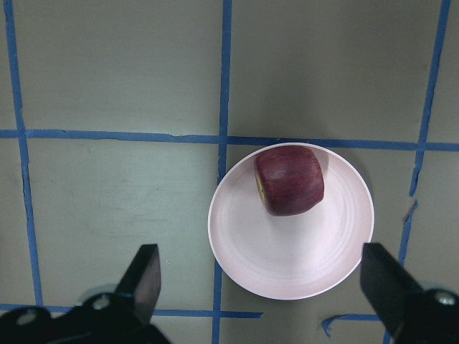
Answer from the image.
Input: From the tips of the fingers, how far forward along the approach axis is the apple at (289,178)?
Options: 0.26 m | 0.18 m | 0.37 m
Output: 0.18 m
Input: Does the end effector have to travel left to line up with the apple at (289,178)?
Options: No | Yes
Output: No
